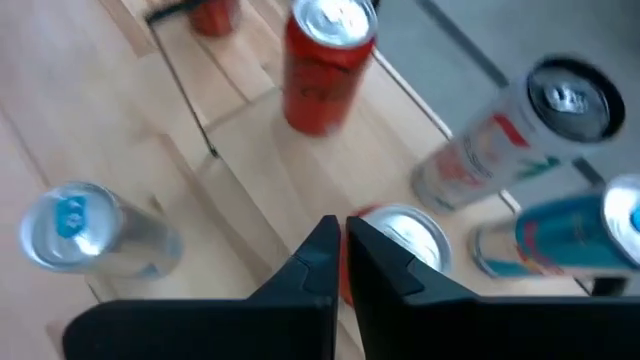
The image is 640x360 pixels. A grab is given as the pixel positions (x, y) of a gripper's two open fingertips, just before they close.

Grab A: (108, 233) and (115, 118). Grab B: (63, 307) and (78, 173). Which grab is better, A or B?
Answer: B

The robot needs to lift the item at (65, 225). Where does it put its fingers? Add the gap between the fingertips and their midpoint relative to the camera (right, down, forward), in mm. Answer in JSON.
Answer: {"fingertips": [[69, 291], [126, 183]], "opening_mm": 74, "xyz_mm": [-143, 38, 211]}

